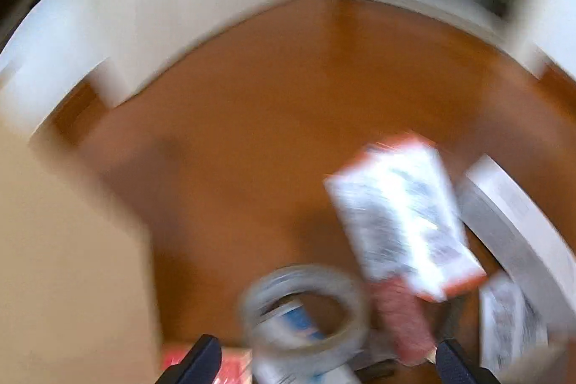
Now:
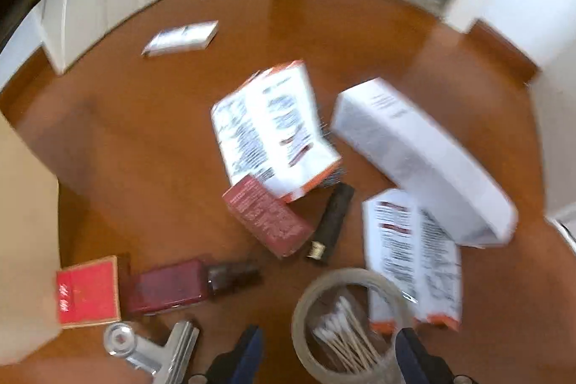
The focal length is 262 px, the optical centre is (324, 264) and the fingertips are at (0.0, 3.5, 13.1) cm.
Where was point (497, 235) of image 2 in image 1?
out of view
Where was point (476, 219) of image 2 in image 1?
[569, 315]
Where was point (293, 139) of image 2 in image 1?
[438, 238]
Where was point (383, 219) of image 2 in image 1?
[496, 314]
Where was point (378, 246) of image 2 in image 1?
[491, 340]
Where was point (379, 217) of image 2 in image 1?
[494, 312]
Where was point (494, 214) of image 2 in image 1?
out of view
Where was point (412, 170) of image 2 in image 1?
[522, 264]
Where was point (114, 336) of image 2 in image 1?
out of view
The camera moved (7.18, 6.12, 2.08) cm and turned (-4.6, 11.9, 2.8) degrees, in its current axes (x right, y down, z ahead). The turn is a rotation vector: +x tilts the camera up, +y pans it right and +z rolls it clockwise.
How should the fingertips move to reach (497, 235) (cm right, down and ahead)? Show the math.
In image 1: out of view, so can't triangulate
Depth by eye: about 19.0 cm
Right of the camera: about 14.9 cm
Down from the camera: about -2.5 cm
From the fingertips = (right, down, depth) - fingertips = (14.9, -2.5, 19.0) - (0.0, 3.5, 13.1) = (14.9, -6.0, 5.9) cm
Between the fingers? no
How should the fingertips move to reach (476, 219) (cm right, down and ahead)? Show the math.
In image 1: (569, 315)
Lens distortion: too large to triangulate
Depth by eye: about 19.8 cm
Right of the camera: about 13.2 cm
Down from the camera: about -3.9 cm
From the fingertips = (right, down, depth) - fingertips = (13.2, -3.9, 19.8) - (0.0, 3.5, 13.1) = (13.2, -7.4, 6.7) cm
Between the fingers? no
